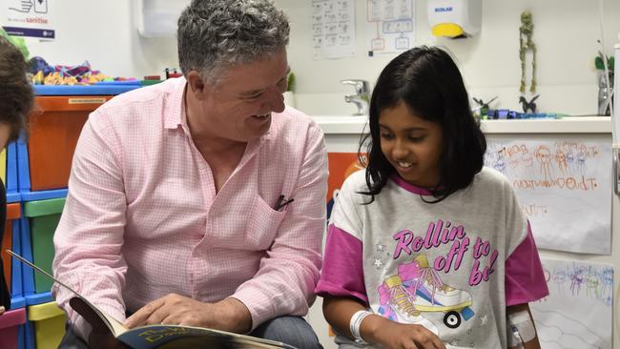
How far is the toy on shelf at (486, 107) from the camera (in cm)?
207.0
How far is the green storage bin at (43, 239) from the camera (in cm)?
178.2
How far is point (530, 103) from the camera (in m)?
2.084
